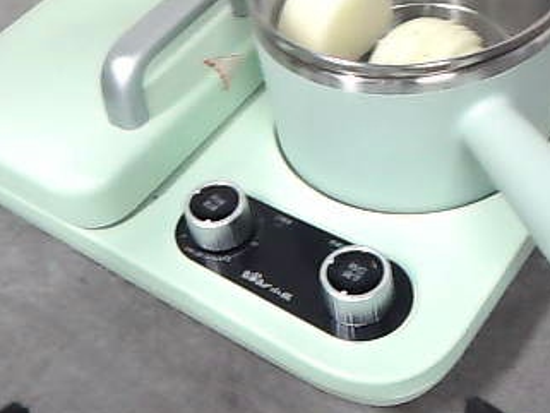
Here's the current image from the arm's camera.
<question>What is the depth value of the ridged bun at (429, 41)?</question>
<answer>~38.0 cm.</answer>
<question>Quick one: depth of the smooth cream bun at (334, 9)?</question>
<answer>~40.4 cm.</answer>
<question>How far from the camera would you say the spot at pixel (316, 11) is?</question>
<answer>~40.5 cm.</answer>
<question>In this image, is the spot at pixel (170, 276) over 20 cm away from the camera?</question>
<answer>Yes.</answer>
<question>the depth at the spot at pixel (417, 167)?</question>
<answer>~36.8 cm.</answer>
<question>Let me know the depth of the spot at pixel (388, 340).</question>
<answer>~34.7 cm.</answer>
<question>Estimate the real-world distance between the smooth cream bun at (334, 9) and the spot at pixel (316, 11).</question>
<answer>~1.0 cm.</answer>
